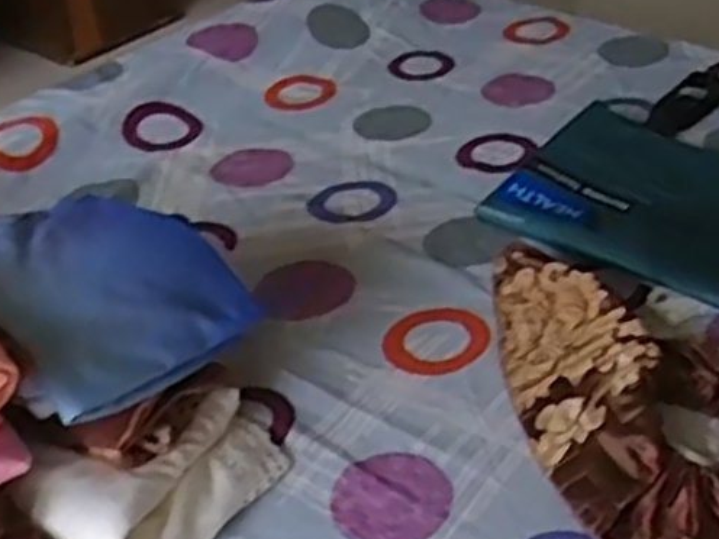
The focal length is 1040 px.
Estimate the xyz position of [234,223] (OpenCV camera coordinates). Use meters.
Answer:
(-0.131, -0.048, 1.101)

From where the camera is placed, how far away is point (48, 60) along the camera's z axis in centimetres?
248.3

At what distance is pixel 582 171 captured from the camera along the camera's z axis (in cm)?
107.3

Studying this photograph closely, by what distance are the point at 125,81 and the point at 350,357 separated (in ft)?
1.733

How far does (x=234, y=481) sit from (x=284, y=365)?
0.467 feet

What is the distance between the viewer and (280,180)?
1.152 metres

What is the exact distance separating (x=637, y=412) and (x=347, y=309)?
0.299m

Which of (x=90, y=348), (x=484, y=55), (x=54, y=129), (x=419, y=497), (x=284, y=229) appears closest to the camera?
(x=90, y=348)

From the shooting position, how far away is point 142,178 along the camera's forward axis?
3.828 feet

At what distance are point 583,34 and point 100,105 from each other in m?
0.628

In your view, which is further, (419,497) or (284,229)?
(284,229)

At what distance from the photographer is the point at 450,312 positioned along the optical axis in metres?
0.959

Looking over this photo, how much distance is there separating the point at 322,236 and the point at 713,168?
417 mm

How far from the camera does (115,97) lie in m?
1.250

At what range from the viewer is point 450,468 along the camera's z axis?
0.818 metres

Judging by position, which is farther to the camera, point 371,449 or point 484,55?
point 484,55

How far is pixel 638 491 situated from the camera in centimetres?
74.9

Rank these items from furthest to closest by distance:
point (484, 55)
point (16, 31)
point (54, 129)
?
point (16, 31) > point (484, 55) > point (54, 129)

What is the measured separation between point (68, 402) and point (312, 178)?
0.528 metres

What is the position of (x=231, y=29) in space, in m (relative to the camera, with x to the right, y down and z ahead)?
(-0.169, -0.317, 1.370)

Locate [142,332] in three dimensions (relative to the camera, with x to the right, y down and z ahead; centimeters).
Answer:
(-14.9, 4.3, 73.2)

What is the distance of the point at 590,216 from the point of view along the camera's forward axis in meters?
1.036
